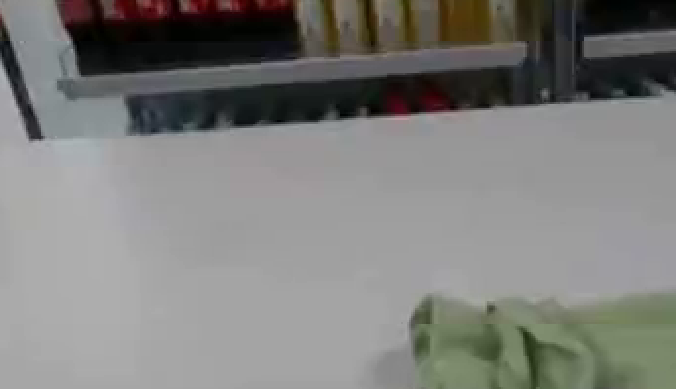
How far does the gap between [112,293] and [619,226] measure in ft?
0.922

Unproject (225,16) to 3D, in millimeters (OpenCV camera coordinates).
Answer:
(-203, -331, 1310)

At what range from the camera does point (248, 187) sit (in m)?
0.484

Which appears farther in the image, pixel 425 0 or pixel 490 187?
pixel 425 0

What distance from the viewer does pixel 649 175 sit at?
1.347 feet

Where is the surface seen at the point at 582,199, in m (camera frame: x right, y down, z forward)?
(0.154, 0.002, 0.392)

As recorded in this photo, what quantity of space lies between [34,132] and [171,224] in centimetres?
100.4

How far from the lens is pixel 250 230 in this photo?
41.6 cm

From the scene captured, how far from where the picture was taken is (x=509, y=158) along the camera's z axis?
47.3 cm

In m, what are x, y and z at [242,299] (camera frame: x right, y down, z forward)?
(-0.047, 0.054, 0.338)

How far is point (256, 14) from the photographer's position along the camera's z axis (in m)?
1.305

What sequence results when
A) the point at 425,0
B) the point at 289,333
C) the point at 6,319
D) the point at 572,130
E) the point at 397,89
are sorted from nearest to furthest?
the point at 289,333 < the point at 6,319 < the point at 572,130 < the point at 425,0 < the point at 397,89

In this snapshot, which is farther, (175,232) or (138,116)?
(138,116)

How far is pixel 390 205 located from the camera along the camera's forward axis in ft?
1.388

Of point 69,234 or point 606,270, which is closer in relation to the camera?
point 606,270

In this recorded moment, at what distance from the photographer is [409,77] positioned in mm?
1474

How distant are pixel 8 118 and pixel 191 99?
2.476ft

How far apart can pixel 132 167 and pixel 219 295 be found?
241 millimetres

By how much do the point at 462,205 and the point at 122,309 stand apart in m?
0.203

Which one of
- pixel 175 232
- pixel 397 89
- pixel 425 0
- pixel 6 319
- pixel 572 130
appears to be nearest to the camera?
pixel 6 319

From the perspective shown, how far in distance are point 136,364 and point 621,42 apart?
1.180 metres

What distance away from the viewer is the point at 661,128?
0.492m

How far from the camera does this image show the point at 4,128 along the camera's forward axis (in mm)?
2071
